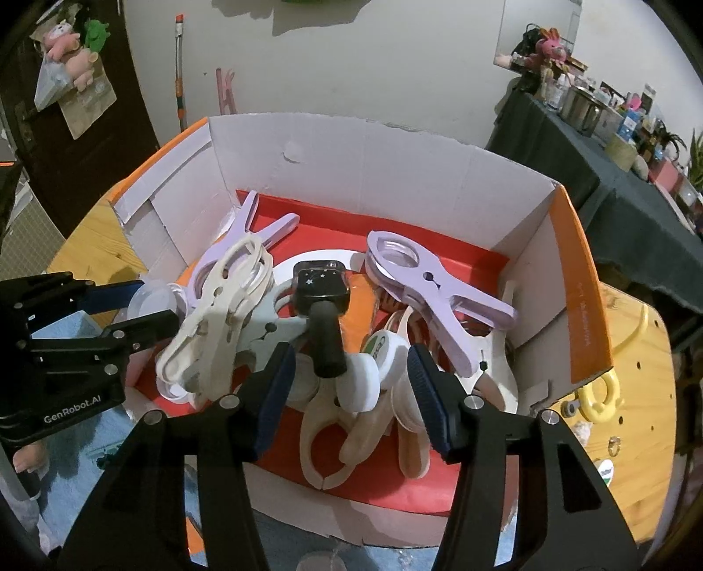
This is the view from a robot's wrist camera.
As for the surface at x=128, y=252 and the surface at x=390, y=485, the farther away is the surface at x=128, y=252.
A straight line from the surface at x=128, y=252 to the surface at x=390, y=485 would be 34.5 cm long.
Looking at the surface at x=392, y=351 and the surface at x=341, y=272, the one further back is the surface at x=341, y=272.
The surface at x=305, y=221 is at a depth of 23.9 cm.
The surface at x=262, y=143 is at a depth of 18.8 cm.
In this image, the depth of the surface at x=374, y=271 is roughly 17.8 cm.
